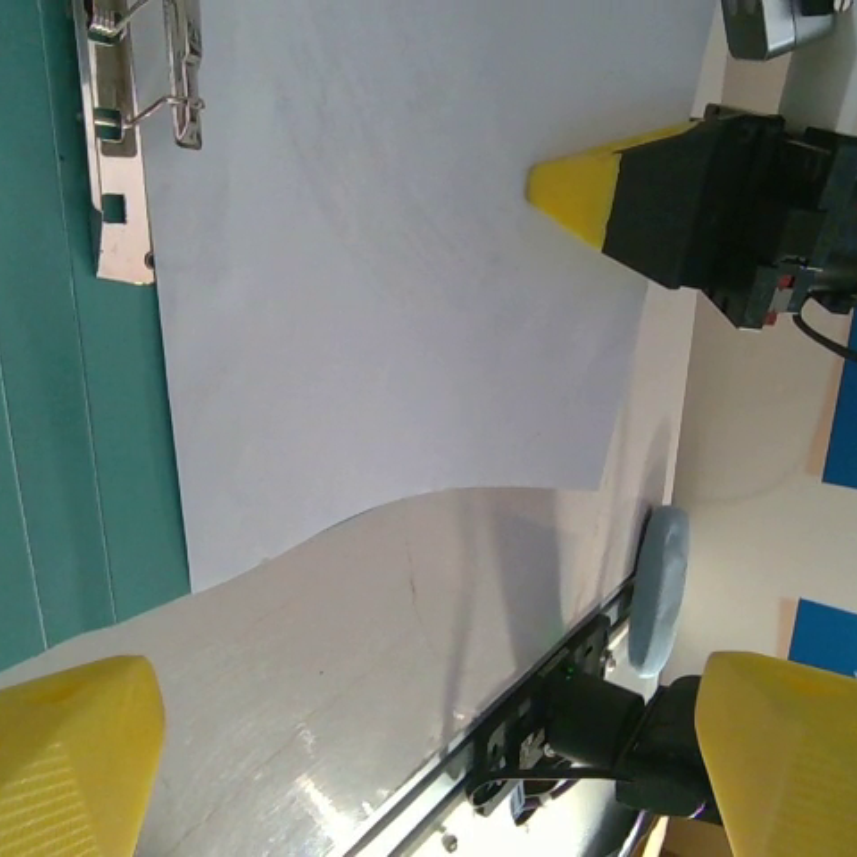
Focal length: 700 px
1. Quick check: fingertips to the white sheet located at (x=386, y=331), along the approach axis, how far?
About 21.5 cm
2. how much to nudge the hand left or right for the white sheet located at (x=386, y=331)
1.6 cm left
